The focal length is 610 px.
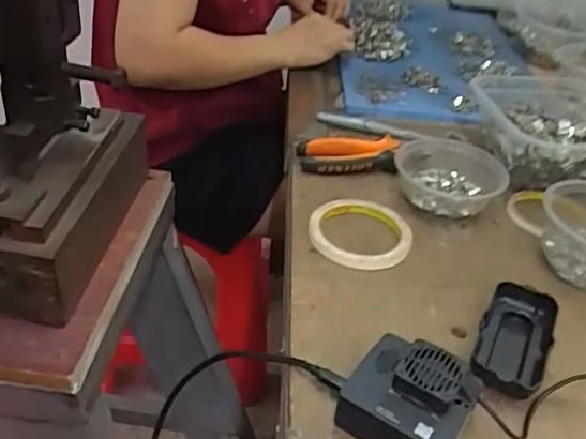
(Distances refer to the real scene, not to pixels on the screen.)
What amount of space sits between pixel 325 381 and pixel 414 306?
11.6 centimetres

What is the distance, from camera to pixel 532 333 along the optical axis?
1.604 ft

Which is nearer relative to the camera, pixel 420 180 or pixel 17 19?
pixel 17 19

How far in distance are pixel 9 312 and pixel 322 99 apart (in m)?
0.465

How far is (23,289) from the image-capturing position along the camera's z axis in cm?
48.4

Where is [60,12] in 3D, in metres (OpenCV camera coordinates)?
(-0.178, -0.158, 0.466)

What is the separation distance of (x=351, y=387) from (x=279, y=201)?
0.499m

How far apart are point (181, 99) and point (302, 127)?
0.597ft

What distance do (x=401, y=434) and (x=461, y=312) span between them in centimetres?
16.7

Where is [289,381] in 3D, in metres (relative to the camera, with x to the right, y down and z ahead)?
(-0.002, 0.117, 0.437)

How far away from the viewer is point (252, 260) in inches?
52.38

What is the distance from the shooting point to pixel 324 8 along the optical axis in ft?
3.106

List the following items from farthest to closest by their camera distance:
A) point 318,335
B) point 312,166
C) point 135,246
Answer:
point 312,166 > point 135,246 > point 318,335

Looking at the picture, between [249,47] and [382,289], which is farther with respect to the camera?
[249,47]

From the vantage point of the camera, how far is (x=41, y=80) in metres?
0.481

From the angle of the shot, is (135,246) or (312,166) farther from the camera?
(312,166)

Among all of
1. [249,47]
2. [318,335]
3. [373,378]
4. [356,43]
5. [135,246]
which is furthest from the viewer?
[356,43]

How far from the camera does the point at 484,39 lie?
1007 millimetres

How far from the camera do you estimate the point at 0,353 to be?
481mm

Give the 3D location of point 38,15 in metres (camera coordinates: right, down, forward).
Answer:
(-0.184, -0.147, 0.441)

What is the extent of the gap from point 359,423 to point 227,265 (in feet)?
3.036

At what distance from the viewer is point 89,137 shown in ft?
1.817

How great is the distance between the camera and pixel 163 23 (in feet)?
2.006
